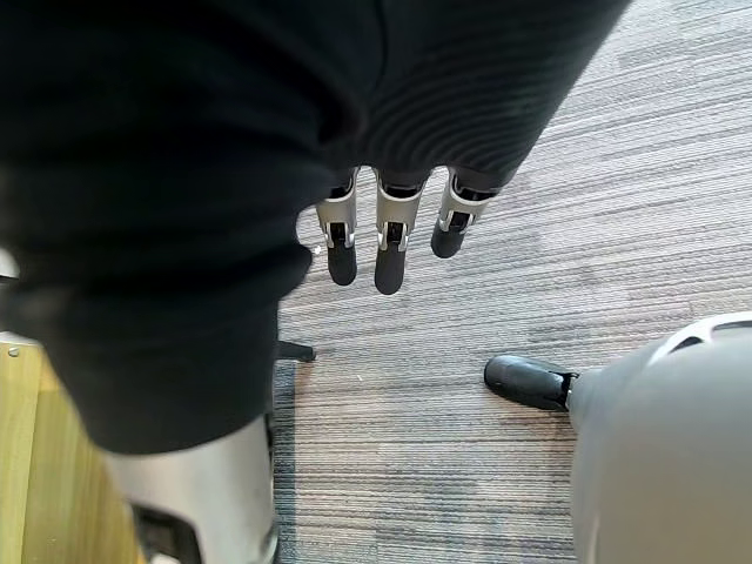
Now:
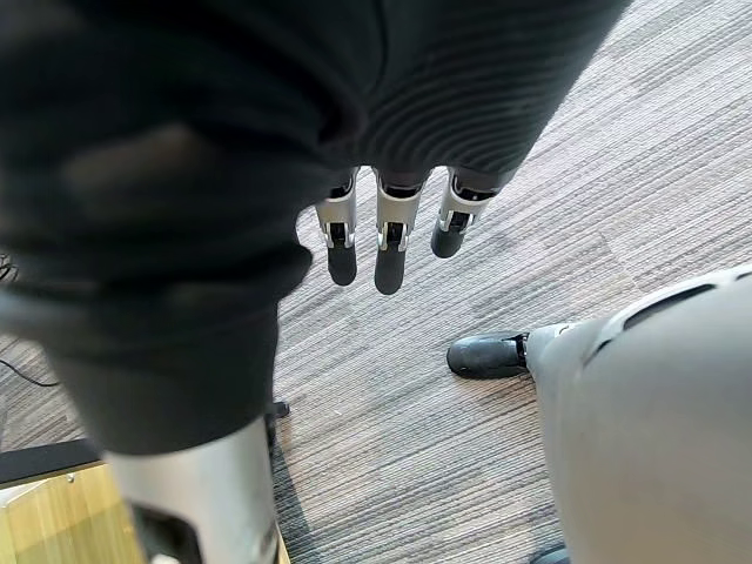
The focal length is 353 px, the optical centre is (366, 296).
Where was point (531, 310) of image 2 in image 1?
[588, 354]
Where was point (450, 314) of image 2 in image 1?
[505, 327]
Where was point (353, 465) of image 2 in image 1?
[356, 430]
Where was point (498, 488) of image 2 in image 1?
[486, 505]
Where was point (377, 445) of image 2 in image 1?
[385, 421]
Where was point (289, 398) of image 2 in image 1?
[318, 347]
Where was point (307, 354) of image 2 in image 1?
[348, 313]
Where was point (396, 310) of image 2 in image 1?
[452, 304]
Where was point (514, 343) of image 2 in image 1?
[560, 379]
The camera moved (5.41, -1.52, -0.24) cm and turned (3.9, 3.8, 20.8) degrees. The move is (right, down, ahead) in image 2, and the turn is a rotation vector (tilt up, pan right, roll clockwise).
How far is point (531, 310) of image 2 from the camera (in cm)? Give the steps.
In image 1: (588, 354)
Lens distortion: small
Corrected for the turn = (588, 354) rotated by (-3.9, -3.8, -20.8) degrees = (568, 299)
Shift in x = 568 - 531 = 37 px
Pixels from centre = 568 - 366 = 202 px
Depth = (focal length × move right - pixels from centre × move ahead) / shift = (353 × 5.41 - 202 × (-0.24)) / 37 = (1909.73 - (-48.48)) / 37 = 1958.21 / 37 = 52.9 cm
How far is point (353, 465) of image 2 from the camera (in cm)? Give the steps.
In image 1: (356, 430)
Lens distortion: small
Corrected for the turn = (356, 430) rotated by (-3.9, -3.8, -20.8) degrees = (386, 457)
Shift in x = 386 - 353 = 33 px
Pixels from centre = 386 - 366 = 20 px
Depth = (focal length × move right - pixels from centre × move ahead) / shift = (353 × 5.41 - 20 × (-0.24)) / 33 = (1909.73 - (-4.8)) / 33 = 1914.53 / 33 = 58.0 cm
